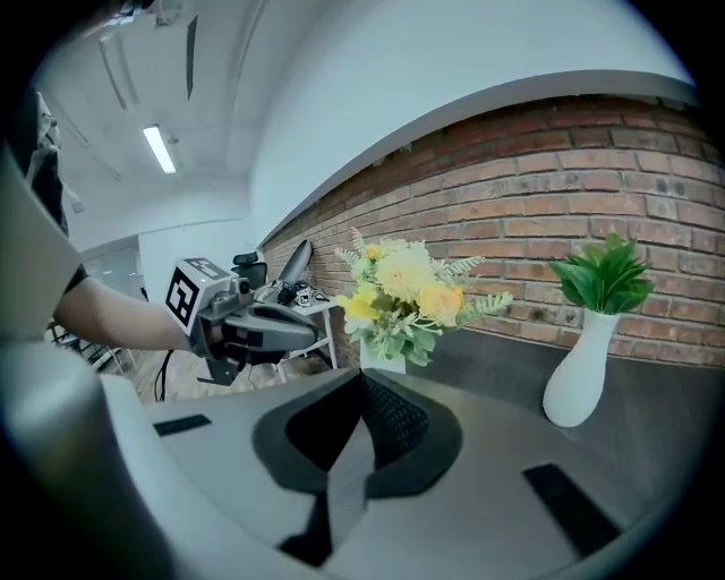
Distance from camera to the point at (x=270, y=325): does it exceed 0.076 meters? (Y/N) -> Y
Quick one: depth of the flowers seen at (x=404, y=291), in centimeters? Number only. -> 17.3
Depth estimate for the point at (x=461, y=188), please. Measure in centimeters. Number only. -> 45.6
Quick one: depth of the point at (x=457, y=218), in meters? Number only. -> 0.494
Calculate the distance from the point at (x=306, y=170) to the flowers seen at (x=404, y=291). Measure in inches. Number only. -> 43.7
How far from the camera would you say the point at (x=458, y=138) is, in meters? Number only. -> 0.406
